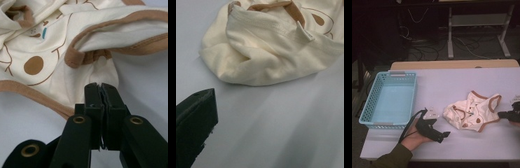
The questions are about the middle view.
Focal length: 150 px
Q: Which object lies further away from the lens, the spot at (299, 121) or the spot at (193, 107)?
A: That's the spot at (299, 121).
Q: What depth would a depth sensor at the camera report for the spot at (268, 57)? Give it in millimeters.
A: The spot at (268, 57) sits about 136 millimeters away.
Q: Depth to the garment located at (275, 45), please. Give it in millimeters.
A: 140 millimeters.
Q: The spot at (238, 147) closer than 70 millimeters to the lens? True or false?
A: False.
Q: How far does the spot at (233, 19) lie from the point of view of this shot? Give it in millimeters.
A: 137 millimeters.
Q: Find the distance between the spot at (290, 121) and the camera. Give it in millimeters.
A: Maybe 139 millimeters.
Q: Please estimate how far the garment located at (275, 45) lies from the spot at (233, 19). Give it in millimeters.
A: My estimate is 43 millimeters.
